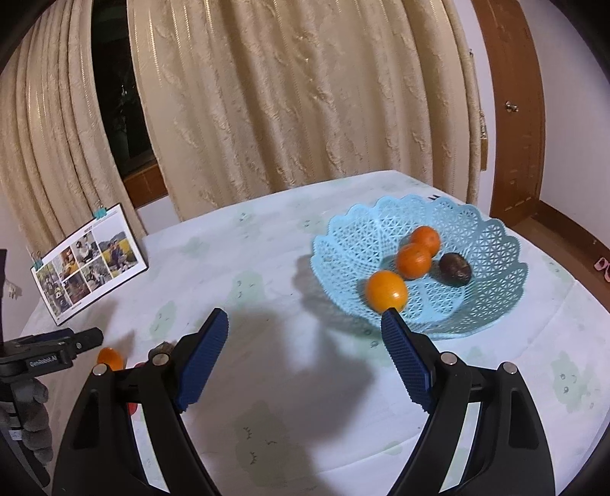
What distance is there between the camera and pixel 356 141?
739 millimetres

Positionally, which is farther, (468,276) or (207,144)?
(207,144)

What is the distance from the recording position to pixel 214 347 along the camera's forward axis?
0.301 ft

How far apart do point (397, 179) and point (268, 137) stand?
35.0cm

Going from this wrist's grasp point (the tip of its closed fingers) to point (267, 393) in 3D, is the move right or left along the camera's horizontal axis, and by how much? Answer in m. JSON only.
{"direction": "left", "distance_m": 0.029}

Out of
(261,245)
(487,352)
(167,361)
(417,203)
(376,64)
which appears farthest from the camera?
(376,64)

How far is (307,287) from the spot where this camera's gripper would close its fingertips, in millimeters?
135

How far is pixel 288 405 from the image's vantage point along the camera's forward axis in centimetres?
15.3

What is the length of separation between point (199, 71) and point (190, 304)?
1.844ft

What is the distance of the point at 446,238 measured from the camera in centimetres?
25.1

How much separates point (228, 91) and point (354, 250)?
0.621 meters

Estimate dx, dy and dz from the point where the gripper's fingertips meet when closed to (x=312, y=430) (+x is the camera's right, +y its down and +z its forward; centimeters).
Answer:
(0.6, 9.3, 0.3)

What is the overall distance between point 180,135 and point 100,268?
44.6 centimetres

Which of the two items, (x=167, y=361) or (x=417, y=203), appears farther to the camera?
(x=417, y=203)

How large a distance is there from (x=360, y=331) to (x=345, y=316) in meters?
0.023

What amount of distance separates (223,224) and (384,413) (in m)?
0.428

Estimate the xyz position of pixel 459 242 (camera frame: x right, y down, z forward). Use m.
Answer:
(0.189, -0.009, 0.237)

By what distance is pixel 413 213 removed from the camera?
0.912 feet

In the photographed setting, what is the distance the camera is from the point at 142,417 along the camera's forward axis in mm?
143

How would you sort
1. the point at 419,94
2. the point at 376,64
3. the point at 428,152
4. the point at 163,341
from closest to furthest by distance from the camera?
the point at 163,341 < the point at 376,64 < the point at 419,94 < the point at 428,152

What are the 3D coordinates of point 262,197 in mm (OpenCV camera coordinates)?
(-84, -110, 481)

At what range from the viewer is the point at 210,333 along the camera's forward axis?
0.090 metres

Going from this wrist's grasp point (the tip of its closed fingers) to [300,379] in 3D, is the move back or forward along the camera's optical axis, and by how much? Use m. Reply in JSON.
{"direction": "forward", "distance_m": 0.043}

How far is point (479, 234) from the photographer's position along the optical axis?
215 millimetres

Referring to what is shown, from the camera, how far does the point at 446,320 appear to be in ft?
0.583

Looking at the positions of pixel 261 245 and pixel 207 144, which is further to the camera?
pixel 207 144

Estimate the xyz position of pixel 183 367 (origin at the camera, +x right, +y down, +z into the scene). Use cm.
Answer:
(-4.1, 4.0, 6.6)
